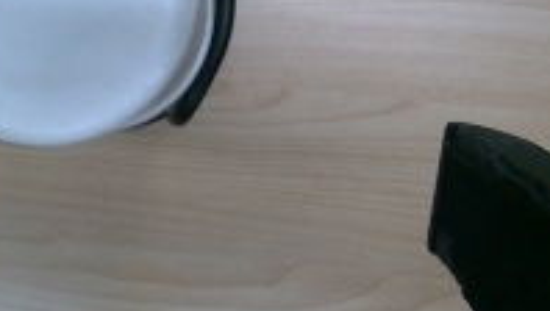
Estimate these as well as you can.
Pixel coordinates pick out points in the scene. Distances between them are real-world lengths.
I'd like to know the distance between the point at (x=420, y=15) and the point at (x=370, y=134).
Answer:
~67 mm.
Need depth of the point at (x=234, y=170) from the camera.
Answer:
~328 mm.
From this vantage point, how far off is the point at (x=318, y=204)?
Answer:
~340 mm.
What is the direct line distance between the point at (x=420, y=190) and the point at (x=234, y=170)?
Answer:
~101 mm.
I'd like the distance from the camera to the point at (x=370, y=134).
Answer:
~337 mm.
Estimate the distance from the camera to the point at (x=420, y=190).
Answer:
~348 mm.
What depth does the camera see the point at (x=298, y=262) at?
Answer:
~344 mm.
